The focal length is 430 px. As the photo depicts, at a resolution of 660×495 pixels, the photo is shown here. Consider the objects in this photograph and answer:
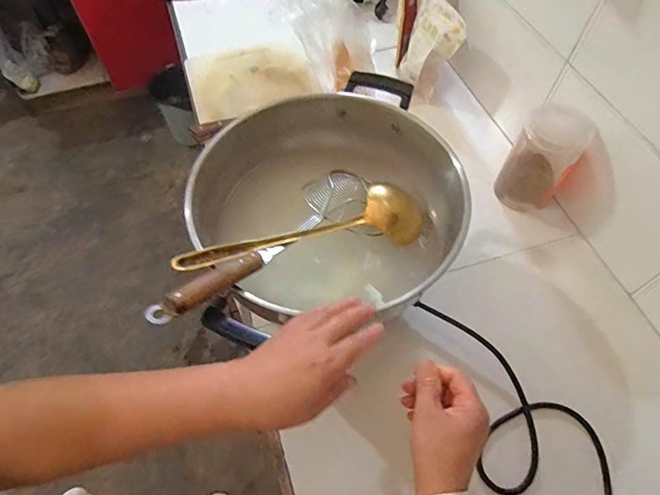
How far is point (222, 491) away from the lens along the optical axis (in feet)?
4.12

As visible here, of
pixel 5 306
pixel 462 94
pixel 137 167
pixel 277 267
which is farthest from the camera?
pixel 137 167

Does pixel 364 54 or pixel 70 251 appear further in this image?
pixel 70 251

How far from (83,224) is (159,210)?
342mm

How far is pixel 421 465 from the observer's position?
1.225ft

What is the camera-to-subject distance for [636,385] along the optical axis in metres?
0.72

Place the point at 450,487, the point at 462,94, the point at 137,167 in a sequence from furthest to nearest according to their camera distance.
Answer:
1. the point at 137,167
2. the point at 462,94
3. the point at 450,487

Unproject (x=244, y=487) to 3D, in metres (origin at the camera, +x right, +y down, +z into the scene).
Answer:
(-0.247, 0.681, 1.248)

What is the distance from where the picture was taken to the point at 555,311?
0.80 m

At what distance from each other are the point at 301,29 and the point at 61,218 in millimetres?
1387

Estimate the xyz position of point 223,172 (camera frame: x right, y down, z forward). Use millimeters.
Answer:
(-156, -110, 623)

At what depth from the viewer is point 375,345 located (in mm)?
680

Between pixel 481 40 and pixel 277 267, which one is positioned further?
pixel 481 40

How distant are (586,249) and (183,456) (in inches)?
46.43

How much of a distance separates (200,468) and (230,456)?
0.09 m

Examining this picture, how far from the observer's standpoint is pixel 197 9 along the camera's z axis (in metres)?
1.15

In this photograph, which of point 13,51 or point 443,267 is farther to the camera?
point 13,51

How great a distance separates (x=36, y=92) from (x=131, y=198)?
784 millimetres

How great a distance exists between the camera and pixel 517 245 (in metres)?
0.80

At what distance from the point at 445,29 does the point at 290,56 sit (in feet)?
1.21

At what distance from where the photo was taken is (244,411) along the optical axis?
14.13 inches

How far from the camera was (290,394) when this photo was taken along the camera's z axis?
36.4 centimetres

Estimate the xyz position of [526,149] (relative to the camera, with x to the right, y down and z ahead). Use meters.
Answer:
(0.322, -0.162, 0.733)
